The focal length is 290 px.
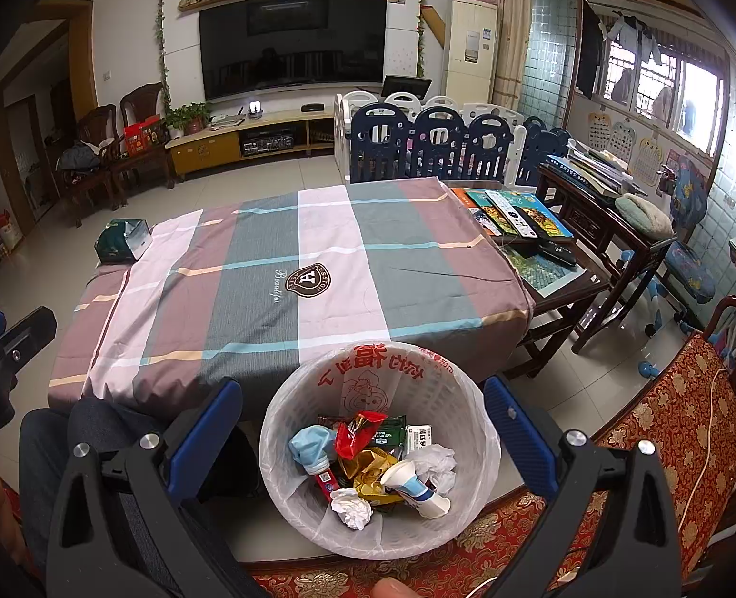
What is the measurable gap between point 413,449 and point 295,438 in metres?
0.189

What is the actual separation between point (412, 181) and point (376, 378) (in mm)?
619

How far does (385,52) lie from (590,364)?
2.904m

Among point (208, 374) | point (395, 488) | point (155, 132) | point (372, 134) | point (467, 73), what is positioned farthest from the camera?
point (467, 73)

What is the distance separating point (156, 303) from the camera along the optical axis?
1.424 ft

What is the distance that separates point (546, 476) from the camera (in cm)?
6.2

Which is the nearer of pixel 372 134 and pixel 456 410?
pixel 456 410

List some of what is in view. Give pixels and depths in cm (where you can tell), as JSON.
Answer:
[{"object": "gold wrapper", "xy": [369, 469], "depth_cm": 35.1}, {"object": "blue face mask", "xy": [312, 443], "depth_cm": 33.7}, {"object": "white tube", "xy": [417, 491], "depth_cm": 29.9}, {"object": "red patterned chair", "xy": [655, 414]}, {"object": "red wrapper", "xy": [357, 431], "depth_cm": 34.9}, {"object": "printed plastic bag", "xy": [417, 381], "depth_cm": 40.8}]

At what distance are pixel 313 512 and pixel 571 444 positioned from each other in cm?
32.3

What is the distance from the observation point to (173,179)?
1965 mm

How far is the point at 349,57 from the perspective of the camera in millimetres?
1987

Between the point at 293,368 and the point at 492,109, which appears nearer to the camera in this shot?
the point at 293,368

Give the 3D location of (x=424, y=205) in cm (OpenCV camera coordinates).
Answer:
(14.3, -23.7, 70.6)

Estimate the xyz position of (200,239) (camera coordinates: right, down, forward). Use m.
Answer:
(-0.378, -0.133, 0.574)

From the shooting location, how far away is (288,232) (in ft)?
1.994

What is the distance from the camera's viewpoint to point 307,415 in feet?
1.246

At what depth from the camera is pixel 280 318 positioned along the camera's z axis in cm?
43.5

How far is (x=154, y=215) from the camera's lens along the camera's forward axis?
5.479ft
